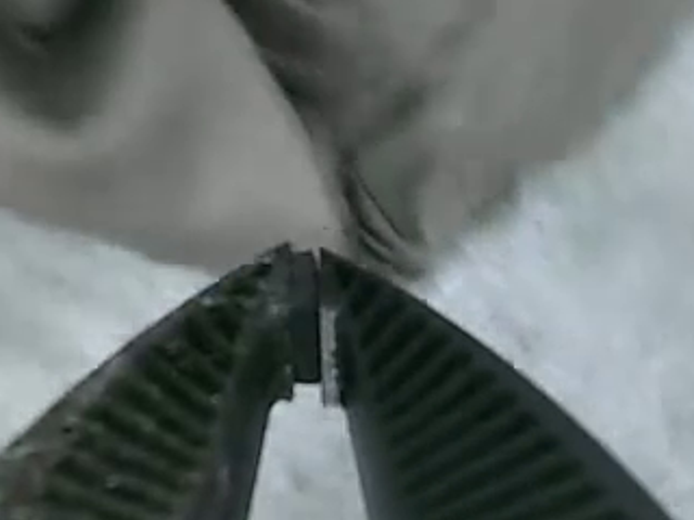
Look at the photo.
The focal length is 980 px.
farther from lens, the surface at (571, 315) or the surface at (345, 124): the surface at (571, 315)
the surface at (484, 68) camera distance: 7 inches
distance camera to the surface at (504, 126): 7 inches
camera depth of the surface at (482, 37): 7 inches
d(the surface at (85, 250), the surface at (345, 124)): 2 inches
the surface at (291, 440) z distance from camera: 8 inches
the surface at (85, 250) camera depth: 8 inches
